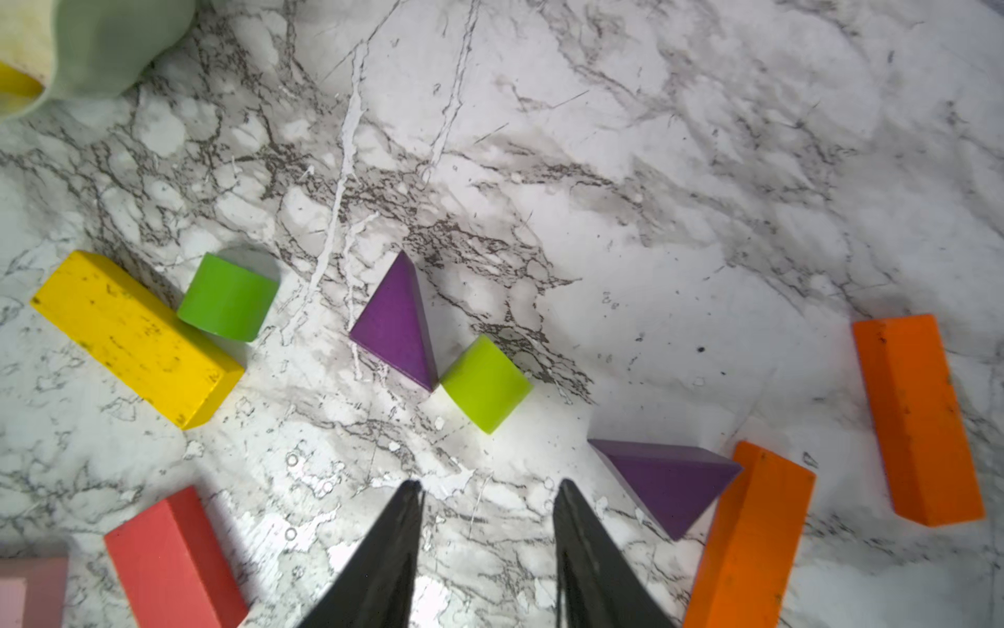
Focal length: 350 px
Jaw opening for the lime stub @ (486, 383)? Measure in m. 0.03 metres or so.
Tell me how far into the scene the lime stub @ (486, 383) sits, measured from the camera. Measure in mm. 157 millimetres from the camera.
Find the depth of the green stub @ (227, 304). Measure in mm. 159 millimetres from the camera.
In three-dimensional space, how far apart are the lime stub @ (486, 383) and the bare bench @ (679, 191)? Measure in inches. About 6 inches.
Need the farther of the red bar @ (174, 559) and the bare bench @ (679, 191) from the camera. The bare bench sits farther back.
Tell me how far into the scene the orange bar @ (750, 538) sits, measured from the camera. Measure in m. Its depth is about 0.16 metres.
